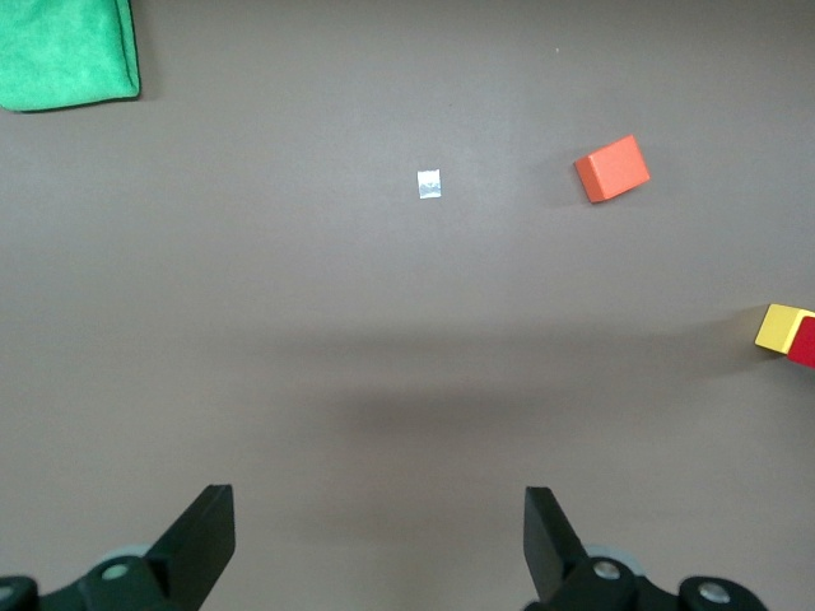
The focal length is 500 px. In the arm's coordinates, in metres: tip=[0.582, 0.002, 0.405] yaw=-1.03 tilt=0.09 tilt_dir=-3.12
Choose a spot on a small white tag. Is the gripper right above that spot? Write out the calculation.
Small white tag: pixel (431, 183)
Going straight down, the gripper lands at: (419, 304)
Error right in the image ~ 0.016 m
Error up in the image ~ 0.135 m
Image right, in the arm's axes = (cos(yaw), sin(yaw)) = (cos(-1.03), sin(-1.03)) = (0.515, -0.857)
Image up, in the arm's axes = (-sin(yaw), cos(yaw)) = (0.857, 0.515)
Move = error right * image right + error up * image up = 0.016 * (0.515, -0.857) + 0.135 * (0.857, 0.515) = (0.124, 0.056) m
New position = tip + move = (0.582, 0.002) + (0.124, 0.056) = (0.706, 0.058) m
Length of the move = sqrt(0.124**2 + 0.056**2) = 0.136 m
Lined up (within 0.02 m)? 0.136 >= 0.02, so no
